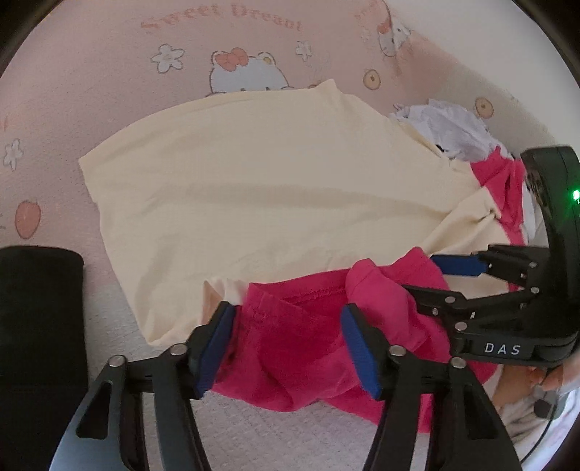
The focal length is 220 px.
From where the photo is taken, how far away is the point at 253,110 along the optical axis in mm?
303

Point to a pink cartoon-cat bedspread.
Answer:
(90, 73)

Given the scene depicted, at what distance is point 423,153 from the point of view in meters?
0.338

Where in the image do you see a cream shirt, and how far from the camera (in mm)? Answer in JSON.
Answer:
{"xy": [275, 188], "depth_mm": 242}

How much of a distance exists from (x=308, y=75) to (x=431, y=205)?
334mm

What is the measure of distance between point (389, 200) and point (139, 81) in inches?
16.41

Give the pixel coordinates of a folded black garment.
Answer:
(36,326)

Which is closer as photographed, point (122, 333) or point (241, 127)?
point (122, 333)

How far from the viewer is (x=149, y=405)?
11.4cm

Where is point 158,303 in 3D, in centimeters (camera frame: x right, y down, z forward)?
(-11.0, 5.0, 16.1)

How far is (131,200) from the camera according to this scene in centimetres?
21.3

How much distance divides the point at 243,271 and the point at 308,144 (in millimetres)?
204

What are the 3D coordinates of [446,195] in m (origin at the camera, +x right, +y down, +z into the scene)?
(0.247, -0.076, 0.278)

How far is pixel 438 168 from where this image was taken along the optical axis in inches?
12.52

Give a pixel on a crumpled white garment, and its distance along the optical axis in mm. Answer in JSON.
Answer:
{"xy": [446, 130], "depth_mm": 374}

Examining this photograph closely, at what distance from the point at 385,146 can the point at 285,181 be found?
0.666ft

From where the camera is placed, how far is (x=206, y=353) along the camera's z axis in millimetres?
69

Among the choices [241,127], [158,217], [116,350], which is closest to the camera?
[116,350]

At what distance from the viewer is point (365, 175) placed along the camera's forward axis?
10.74 inches

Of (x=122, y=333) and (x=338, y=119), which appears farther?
(x=338, y=119)

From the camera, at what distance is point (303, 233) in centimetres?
21.4
